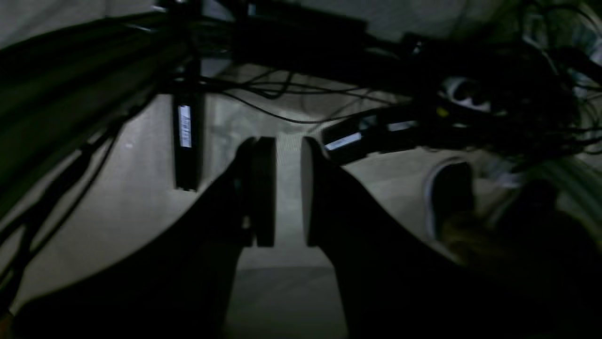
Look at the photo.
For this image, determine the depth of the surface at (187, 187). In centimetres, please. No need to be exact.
About 65 centimetres from the camera.
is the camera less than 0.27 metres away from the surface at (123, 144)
No.
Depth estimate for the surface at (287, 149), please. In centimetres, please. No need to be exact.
59 centimetres or so.
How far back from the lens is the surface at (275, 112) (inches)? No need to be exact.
Approximately 22 inches.
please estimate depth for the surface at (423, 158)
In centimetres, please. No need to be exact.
Somewhere near 61 centimetres.
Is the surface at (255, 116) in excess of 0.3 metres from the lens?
Yes.
